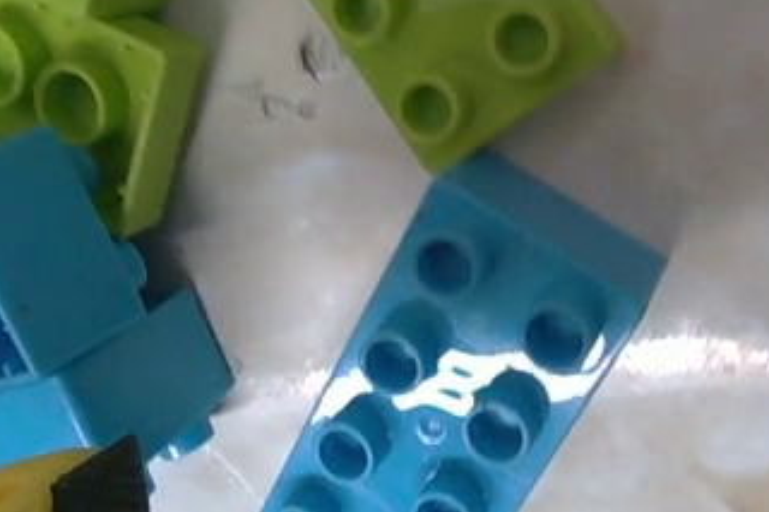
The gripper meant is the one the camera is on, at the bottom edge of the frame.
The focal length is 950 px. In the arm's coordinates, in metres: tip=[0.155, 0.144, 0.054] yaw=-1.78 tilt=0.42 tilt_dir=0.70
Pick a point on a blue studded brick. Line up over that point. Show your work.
Blue studded brick: at (460, 393)
Going straight down, the gripper lands at: (574, 375)
Error right in the image: about -0.015 m
Error up in the image: about -0.004 m
Image right, in the arm's axes = (cos(yaw), sin(yaw)) = (cos(-1.78), sin(-1.78)) = (-0.208, -0.978)
Image up, in the arm's axes = (-sin(yaw), cos(yaw)) = (0.978, -0.208)
Move = error right * image right + error up * image up = -0.015 * (-0.208, -0.978) + (-0.004) * (0.978, -0.208) = (-0.001, 0.016) m
New position = tip + move = (0.155, 0.144) + (-0.001, 0.016) = (0.154, 0.160) m
Length of the move = sqrt((-0.001)^2 + 0.016^2) = 0.016 m
Lined up before the move (within 0.02 m)? 0.016 < 0.02, so yes
